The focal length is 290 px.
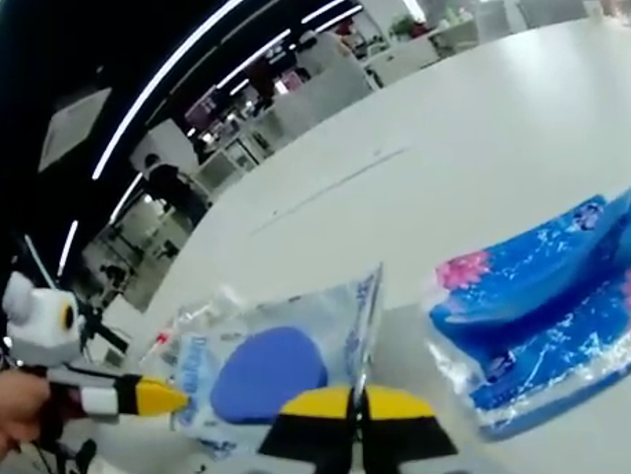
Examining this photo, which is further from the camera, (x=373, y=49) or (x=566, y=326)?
(x=373, y=49)

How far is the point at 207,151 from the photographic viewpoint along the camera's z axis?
2940 mm

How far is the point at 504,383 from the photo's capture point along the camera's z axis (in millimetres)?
98

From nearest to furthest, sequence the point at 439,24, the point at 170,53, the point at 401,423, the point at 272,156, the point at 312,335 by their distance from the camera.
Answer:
the point at 401,423
the point at 312,335
the point at 272,156
the point at 439,24
the point at 170,53

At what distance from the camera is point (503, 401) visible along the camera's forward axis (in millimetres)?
93

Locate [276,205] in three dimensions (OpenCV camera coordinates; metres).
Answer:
(-0.072, -0.059, 0.531)

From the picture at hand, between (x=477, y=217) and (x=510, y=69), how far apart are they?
42.9 centimetres

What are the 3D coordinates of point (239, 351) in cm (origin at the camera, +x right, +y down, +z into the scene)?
(-6.0, 8.6, 20.4)

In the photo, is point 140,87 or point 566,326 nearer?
point 566,326

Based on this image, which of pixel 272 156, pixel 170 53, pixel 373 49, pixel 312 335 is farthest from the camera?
pixel 373 49

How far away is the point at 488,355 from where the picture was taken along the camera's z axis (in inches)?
4.38

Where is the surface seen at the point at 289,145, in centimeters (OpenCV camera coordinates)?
(-9.7, -31.9, 97.8)

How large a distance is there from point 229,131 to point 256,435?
3754 mm

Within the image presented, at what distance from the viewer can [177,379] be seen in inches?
8.90

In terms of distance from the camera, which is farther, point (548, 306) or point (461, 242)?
point (461, 242)

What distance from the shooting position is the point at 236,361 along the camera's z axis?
0.652ft

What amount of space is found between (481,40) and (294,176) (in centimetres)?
238.2

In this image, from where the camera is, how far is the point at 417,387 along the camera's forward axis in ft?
0.445

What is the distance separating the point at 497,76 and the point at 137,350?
91.1 centimetres

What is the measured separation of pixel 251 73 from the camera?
2.906 metres

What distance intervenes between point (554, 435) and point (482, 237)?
0.470ft

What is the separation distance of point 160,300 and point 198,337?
48.6 cm

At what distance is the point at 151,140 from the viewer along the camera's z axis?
522.0 cm
